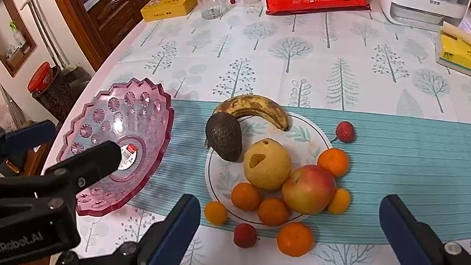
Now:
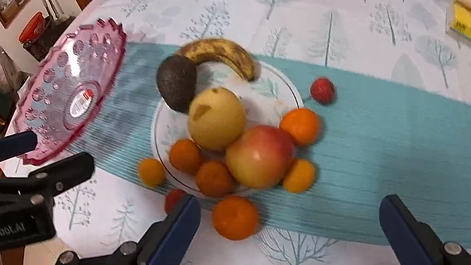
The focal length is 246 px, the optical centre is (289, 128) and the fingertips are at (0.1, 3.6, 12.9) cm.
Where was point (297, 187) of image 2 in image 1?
[338, 209]
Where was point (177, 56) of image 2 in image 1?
[220, 112]
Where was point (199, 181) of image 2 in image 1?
[262, 215]
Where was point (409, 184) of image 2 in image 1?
[423, 195]
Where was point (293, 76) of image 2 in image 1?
[319, 122]
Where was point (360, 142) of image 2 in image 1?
[381, 168]
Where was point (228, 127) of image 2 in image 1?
[281, 170]
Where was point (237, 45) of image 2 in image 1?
[269, 100]
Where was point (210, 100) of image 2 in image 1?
[263, 150]
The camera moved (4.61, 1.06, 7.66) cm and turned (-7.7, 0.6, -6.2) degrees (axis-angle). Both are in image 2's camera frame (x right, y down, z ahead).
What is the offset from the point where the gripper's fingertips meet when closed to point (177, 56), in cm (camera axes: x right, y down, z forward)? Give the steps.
Same point in image 1: (220, 112)
Lens distortion: too large to triangulate
Depth by eye ≈ 29.1 cm
Right of the camera ≈ -14.9 cm
Down from the camera ≈ -9.6 cm
From the fingertips = (right, down, depth) − fingertips = (-14.9, -9.6, 29.1) − (0.1, 3.6, 12.9) = (-15.0, -13.2, 16.2) cm
Would closing now pinch that exact spot? no
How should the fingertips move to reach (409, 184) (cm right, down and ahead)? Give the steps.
Same point in image 1: (423, 195)
Lens distortion: too large to triangulate
Depth by eye ≈ 27.3 cm
Right of the camera ≈ 14.8 cm
Down from the camera ≈ 6.9 cm
From the fingertips = (right, down, depth) − fingertips = (14.8, 6.9, 27.3) − (0.1, 3.6, 12.9) = (14.7, 3.3, 14.4) cm
Would closing now pinch that exact spot? no
